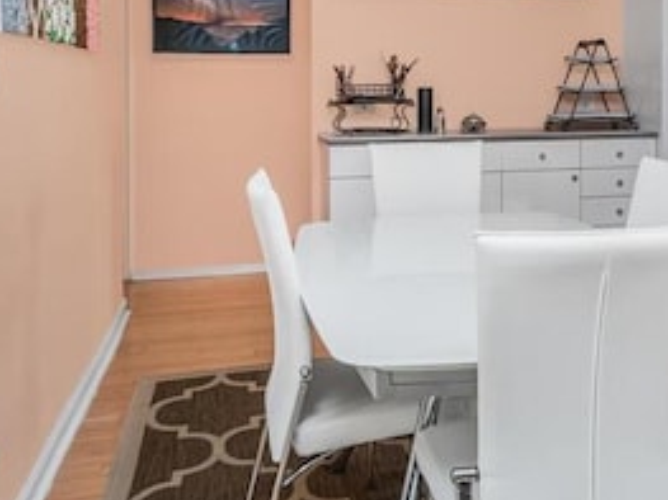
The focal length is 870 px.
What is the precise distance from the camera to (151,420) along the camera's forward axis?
3420 millimetres

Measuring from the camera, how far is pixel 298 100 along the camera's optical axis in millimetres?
5612

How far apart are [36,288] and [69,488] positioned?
0.60 metres

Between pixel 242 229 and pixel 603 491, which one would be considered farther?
pixel 242 229

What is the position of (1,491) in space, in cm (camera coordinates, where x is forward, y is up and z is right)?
(250, -57, -79)

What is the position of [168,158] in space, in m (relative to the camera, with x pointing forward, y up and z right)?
(5.62, 0.58, -0.97)

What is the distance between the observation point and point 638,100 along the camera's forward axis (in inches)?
186

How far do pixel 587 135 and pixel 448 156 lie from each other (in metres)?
1.53

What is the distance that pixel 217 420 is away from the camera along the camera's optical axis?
337 centimetres

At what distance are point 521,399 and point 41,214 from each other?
6.34 feet

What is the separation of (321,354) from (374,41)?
1.92m

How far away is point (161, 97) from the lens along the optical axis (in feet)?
18.1

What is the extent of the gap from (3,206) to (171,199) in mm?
3240

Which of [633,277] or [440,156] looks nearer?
[633,277]

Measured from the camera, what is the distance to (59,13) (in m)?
2.98

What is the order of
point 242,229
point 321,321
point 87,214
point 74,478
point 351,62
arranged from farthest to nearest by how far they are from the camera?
1. point 242,229
2. point 351,62
3. point 87,214
4. point 74,478
5. point 321,321

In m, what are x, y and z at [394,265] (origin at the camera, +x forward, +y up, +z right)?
(2.32, -0.04, 0.16)

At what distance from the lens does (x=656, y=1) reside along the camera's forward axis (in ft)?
14.5

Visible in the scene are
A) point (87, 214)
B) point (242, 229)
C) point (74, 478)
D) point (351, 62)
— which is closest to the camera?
point (74, 478)

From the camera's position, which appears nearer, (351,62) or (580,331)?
(580,331)

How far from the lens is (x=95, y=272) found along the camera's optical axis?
3.95 metres

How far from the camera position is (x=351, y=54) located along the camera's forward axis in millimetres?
4785

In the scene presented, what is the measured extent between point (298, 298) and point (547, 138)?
2.85 meters
